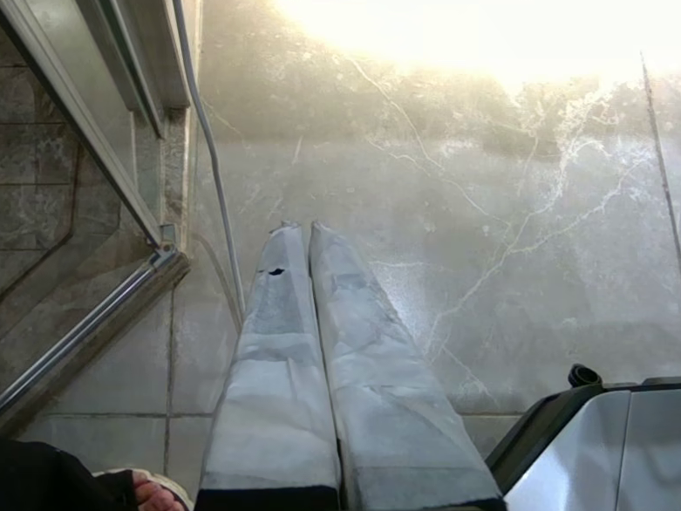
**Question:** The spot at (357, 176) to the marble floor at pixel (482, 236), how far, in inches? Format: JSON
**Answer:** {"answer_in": 5.8}

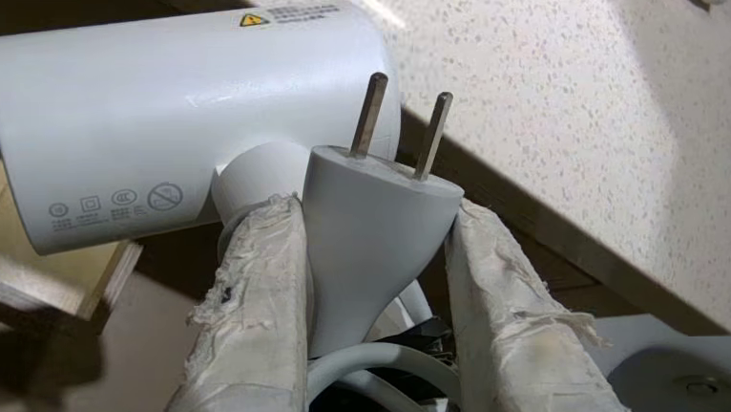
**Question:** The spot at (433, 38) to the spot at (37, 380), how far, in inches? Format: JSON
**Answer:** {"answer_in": 22.9}

